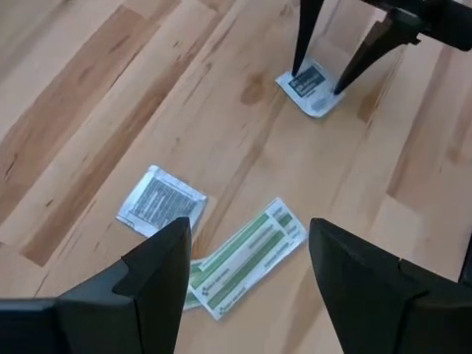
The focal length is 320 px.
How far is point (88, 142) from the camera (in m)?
0.263
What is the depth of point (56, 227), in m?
0.242
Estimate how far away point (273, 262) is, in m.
0.264
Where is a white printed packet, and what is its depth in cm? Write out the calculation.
Position in the image: (269, 237)
Opposite edges: (200, 300), (293, 214)
Span in the image = √((293 - 200)² + (300 - 214)²) = 127 px
Real span ≈ 10.5 cm
Depth = focal length × real span / span in the image = 320 × 10.5 / 127 = 26.5 cm
